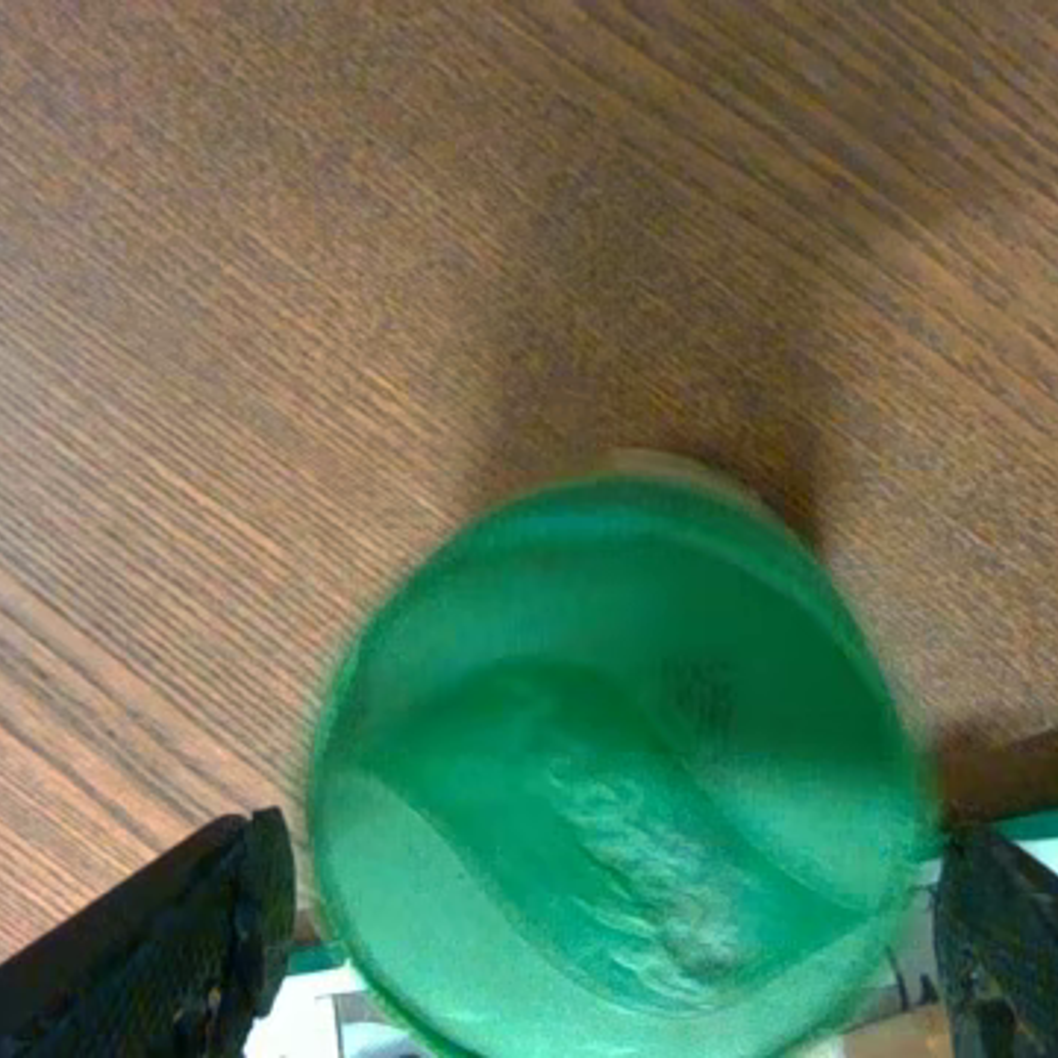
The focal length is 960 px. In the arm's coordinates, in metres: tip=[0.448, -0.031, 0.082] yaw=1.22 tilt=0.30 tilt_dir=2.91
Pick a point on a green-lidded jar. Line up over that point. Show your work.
Green-lidded jar: pixel (612, 777)
Spot straight below the gripper: (587, 866)
Error right in the picture ≈ 0.002 m
Error up in the picture ≈ 0.008 m
Picture right, in the arm's axes = (cos(yaw), sin(yaw)) = (cos(1.22), sin(1.22)) = (0.344, 0.939)
Picture up, in the arm's axes = (-sin(yaw), cos(yaw)) = (-0.939, 0.344)
Move = error right × picture right + error up × picture up = 0.002 × (0.344, 0.939) + 0.008 × (-0.939, 0.344) = (-0.007, 0.005) m
Target = tip + move = (0.448, -0.031) + (-0.007, 0.005) = (0.441, -0.026) m
Length of the move = √((-0.007)² + 0.005²) = 0.009 m
Lined up already (within 0.02 m)? 0.009 < 0.02, so yes
